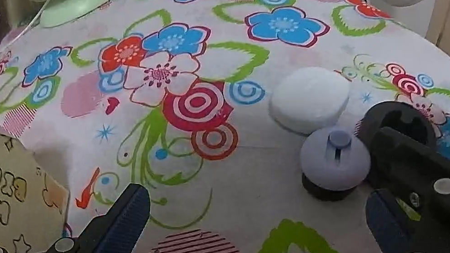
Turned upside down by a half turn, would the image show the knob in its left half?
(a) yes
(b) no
a
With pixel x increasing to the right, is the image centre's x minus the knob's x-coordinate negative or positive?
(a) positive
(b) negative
b
